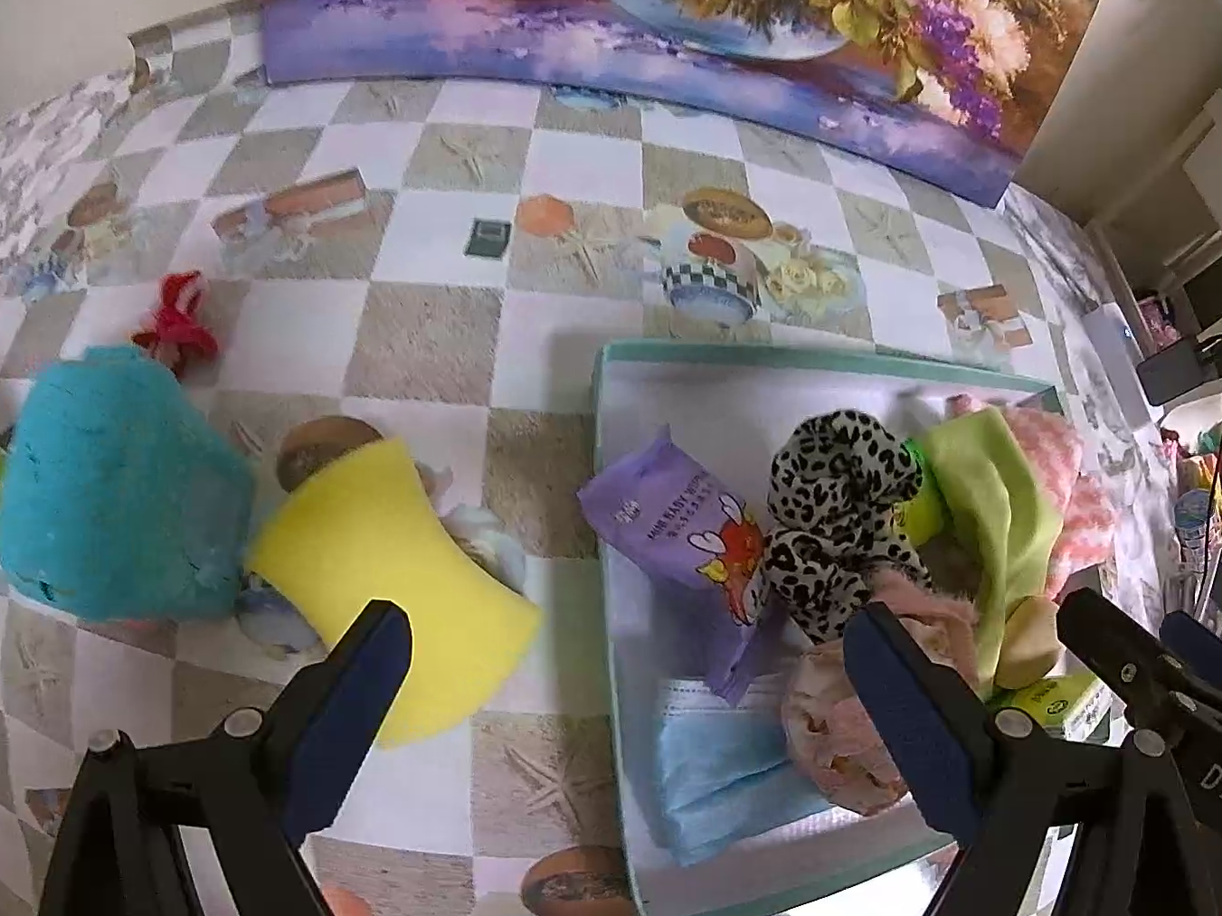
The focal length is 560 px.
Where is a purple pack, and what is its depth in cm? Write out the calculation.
Location: (658, 507)
Endpoints: (624, 457), (757, 636)
Apparent size = √((757 - 624)² + (636 - 457)²) = 223 px
Actual size ≈ 7.6 cm
Depth = focal length · actual size / apparent size = 560 · 7.6 / 223 = 19.1 cm
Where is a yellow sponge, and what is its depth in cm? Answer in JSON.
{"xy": [356, 535], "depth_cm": 17.0}
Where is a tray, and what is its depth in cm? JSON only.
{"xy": [734, 405], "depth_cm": 24.5}
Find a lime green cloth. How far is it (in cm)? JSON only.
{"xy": [1005, 519], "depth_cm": 19.9}
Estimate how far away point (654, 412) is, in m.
0.235
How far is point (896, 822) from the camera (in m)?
0.195
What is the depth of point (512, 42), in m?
0.279
